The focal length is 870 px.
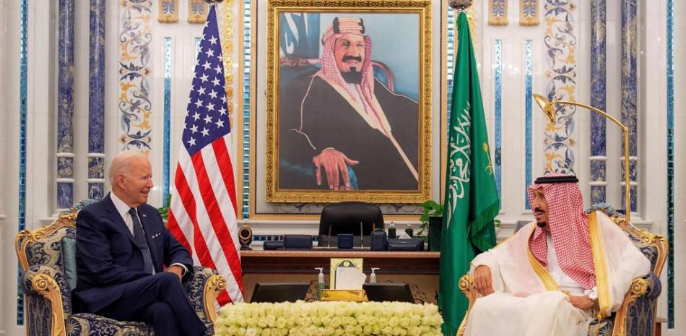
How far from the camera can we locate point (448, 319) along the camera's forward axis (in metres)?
5.94

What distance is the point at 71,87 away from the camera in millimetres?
7434

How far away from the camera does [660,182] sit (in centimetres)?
719

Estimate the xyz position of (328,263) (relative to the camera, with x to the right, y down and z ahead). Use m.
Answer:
(-0.10, 0.67, 6.13)

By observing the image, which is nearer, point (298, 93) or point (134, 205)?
point (134, 205)

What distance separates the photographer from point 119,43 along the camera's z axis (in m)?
7.75

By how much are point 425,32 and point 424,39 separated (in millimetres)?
68

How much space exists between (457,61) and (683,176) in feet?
7.29

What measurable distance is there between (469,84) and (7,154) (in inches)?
151

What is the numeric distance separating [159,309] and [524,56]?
4468 millimetres

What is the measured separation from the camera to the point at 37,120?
23.8 ft

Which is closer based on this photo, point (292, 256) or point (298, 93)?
point (292, 256)

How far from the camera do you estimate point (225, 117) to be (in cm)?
632

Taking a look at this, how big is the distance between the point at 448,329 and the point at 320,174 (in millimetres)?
2241

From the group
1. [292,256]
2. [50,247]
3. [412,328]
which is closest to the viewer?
[412,328]

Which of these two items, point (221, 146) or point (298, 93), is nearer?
point (221, 146)

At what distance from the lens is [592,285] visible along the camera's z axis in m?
4.67

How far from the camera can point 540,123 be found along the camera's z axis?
7727 millimetres

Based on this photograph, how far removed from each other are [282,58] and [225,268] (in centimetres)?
248

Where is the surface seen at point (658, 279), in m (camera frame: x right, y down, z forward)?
(1.67, 0.59, 4.60)

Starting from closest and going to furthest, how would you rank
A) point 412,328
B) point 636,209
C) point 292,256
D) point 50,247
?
point 412,328 < point 50,247 < point 292,256 < point 636,209

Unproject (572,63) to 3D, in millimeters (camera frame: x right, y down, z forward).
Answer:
(2033, -922, 7695)

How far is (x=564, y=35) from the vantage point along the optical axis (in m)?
7.72
